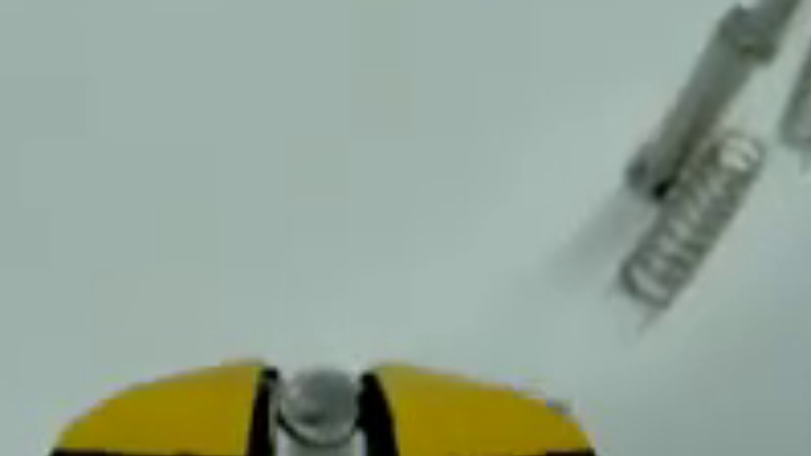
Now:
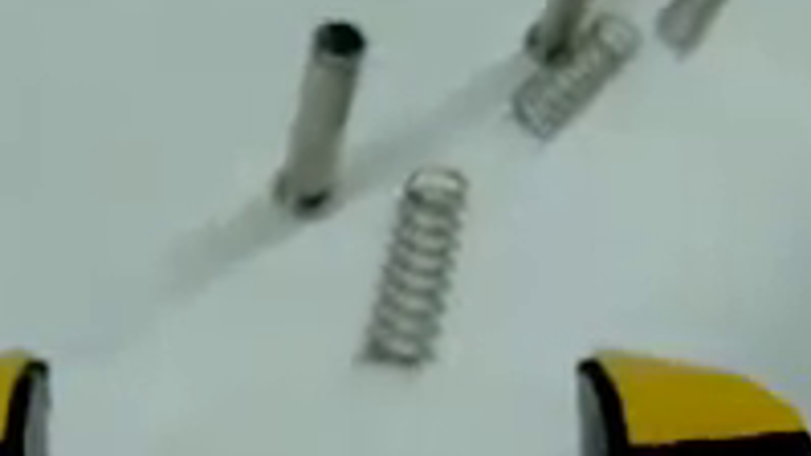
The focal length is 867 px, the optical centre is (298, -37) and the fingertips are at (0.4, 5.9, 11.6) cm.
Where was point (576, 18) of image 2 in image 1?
[691, 143]
